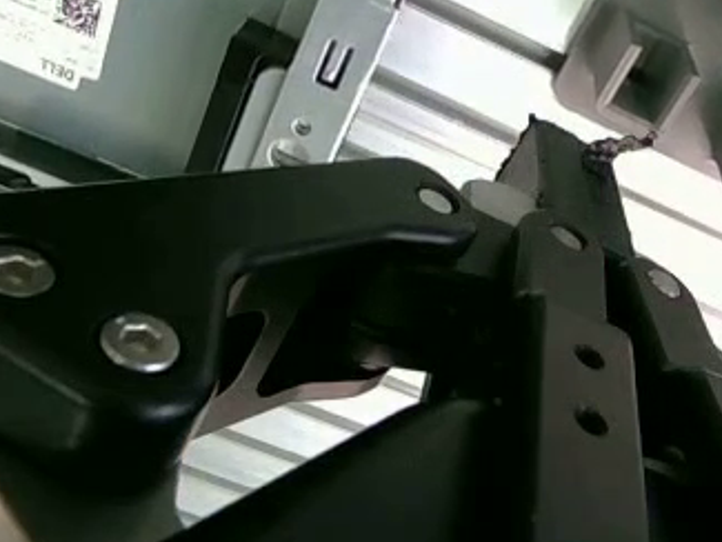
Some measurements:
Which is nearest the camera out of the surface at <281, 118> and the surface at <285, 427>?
Comparing how far the surface at <281, 118> and the surface at <285, 427> are from the camera, the nearer is the surface at <281, 118>.
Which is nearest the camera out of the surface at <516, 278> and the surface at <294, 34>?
Comparing how far the surface at <516, 278> and the surface at <294, 34> are from the camera, the nearer is the surface at <516, 278>.
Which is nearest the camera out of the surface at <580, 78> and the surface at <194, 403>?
Comparing how far the surface at <580, 78> and the surface at <194, 403> are from the camera, the nearer is the surface at <194, 403>.
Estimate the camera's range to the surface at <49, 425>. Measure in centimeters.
Measured from the camera, the surface at <49, 425> is 7.4 centimetres away.
